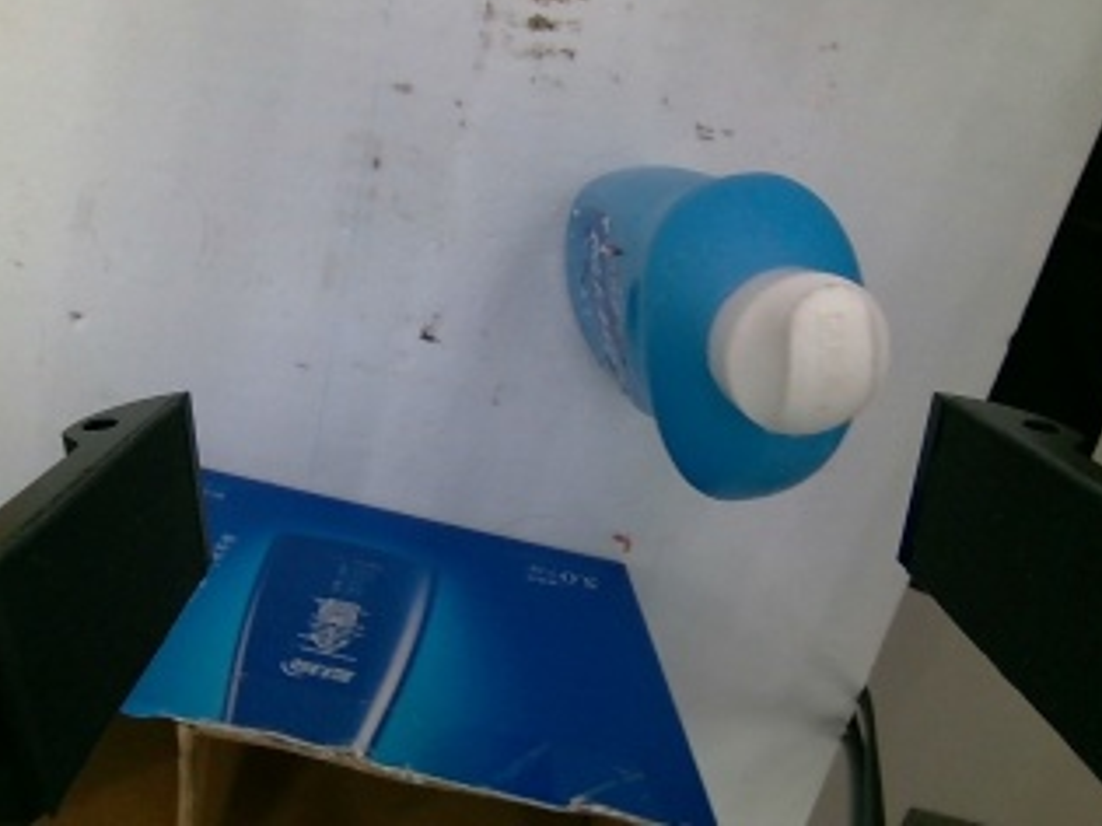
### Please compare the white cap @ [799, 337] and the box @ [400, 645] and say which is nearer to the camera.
white cap

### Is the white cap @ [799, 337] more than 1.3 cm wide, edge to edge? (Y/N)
Y.

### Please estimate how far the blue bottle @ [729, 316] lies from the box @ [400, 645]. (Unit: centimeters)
16.4

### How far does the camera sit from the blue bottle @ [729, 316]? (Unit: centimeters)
15.4

